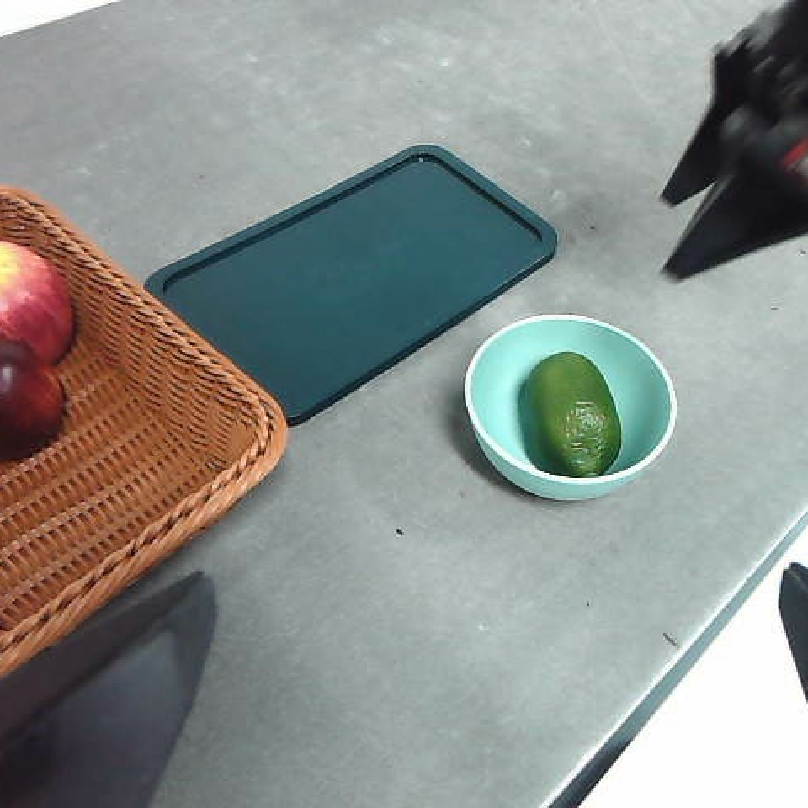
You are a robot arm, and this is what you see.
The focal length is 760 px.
Input: What's the along-axis gap between the gripper tips and the bowl at [499, 448]? Round it. Write numbers in words.
Output: Twenty-eight centimetres
